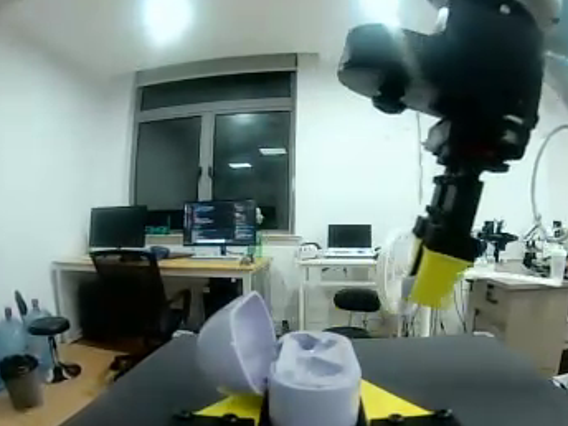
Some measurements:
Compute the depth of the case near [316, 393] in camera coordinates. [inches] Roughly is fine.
3 in
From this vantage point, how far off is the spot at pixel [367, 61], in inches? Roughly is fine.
6 in
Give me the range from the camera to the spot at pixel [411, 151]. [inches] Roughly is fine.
111 in
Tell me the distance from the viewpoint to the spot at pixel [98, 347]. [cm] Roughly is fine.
241 cm
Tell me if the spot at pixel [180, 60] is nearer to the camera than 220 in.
Yes
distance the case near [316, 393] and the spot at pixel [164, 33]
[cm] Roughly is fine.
293 cm
